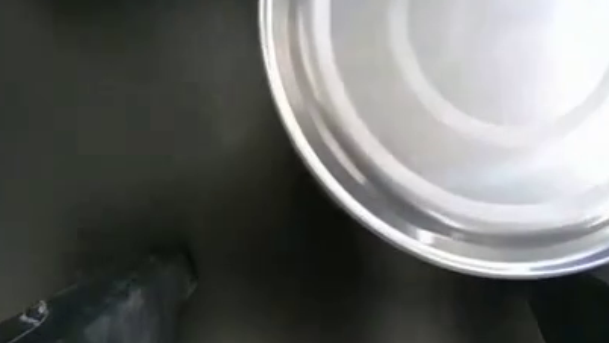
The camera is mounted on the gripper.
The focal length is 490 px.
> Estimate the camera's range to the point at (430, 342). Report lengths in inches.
4.2 inches or so.
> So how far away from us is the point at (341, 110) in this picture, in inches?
It's 3.0 inches away.
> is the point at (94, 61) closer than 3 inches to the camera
Nope
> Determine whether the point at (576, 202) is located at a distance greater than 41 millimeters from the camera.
Yep
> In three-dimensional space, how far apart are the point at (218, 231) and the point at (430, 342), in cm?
approx 5.2 centimeters
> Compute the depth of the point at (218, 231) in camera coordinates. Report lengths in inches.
It's 4.2 inches away.
